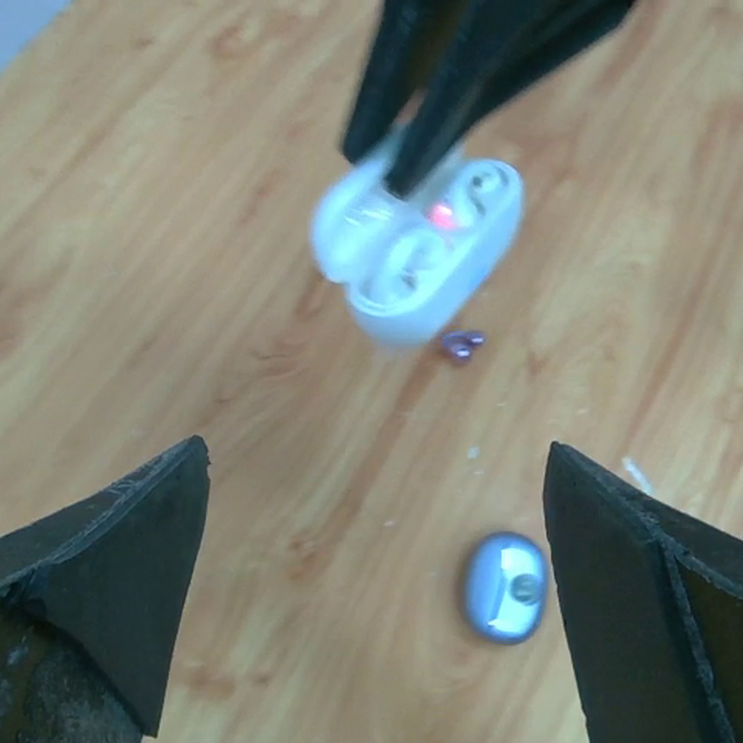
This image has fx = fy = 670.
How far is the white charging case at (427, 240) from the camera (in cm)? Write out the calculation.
Real size ≈ 5.0 cm
Endpoints: (347, 174), (480, 285)
Size in the image = sqrt((480 - 347)^2 + (285 - 174)^2) = 173 px
Distance = focal length * real size / size in the image = 670 * 5.0 / 173 = 19.4 cm
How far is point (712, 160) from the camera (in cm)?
51.7
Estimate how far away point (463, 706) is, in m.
0.381
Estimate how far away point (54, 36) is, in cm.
57.0
